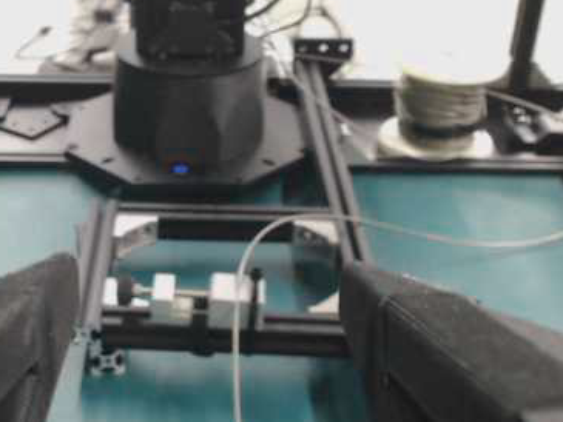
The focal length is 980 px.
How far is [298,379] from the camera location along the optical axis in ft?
1.93

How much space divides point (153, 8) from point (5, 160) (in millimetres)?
180

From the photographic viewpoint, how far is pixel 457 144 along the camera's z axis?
0.85 metres

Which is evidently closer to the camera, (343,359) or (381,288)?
(381,288)

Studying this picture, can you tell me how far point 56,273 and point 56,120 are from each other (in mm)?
740

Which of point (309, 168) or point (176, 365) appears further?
point (309, 168)

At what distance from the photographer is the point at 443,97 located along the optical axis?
0.84 m

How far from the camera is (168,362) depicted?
23.33 inches

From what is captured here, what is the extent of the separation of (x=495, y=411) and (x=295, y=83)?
0.81 meters

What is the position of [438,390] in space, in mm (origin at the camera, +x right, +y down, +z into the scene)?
(18, 21, 117)

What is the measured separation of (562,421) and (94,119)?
2.578 feet

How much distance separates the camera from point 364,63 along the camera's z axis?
40.10 inches

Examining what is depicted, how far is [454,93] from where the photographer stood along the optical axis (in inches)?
32.85

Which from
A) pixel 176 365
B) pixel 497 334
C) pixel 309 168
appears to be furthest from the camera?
pixel 309 168

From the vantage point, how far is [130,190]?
2.499ft

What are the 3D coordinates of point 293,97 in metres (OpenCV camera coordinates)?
(0.011, -0.105, 0.920)

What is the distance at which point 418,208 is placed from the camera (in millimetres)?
780

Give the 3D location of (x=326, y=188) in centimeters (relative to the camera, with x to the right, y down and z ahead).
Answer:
(3.3, -1.7, 73.9)

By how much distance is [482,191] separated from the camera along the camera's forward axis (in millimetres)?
813

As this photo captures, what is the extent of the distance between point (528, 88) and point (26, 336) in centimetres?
86.2

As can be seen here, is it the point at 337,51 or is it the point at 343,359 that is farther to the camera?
the point at 337,51

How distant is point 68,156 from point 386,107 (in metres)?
0.31

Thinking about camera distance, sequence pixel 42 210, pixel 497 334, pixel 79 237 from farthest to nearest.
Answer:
1. pixel 42 210
2. pixel 79 237
3. pixel 497 334
